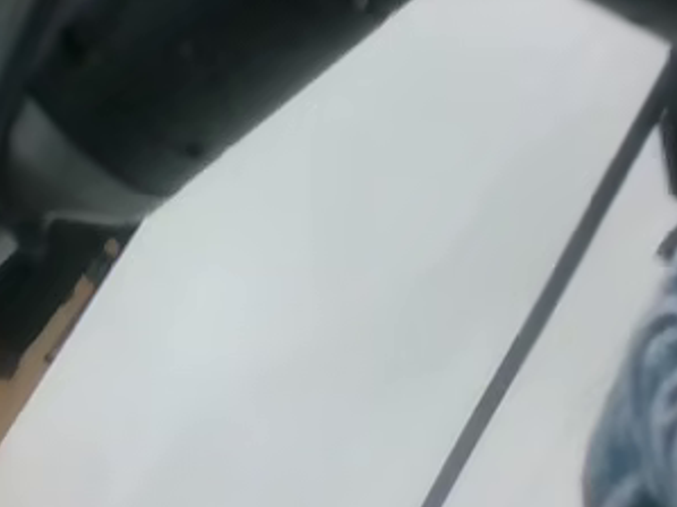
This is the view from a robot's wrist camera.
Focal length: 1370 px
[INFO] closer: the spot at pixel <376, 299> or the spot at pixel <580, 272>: spot at pixel <580, 272>
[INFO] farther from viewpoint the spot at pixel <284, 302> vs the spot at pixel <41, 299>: spot at pixel <41, 299>
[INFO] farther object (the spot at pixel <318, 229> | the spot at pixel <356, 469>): spot at pixel <318, 229>
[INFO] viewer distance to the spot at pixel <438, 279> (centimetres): 57
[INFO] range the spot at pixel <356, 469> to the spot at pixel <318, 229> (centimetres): 14
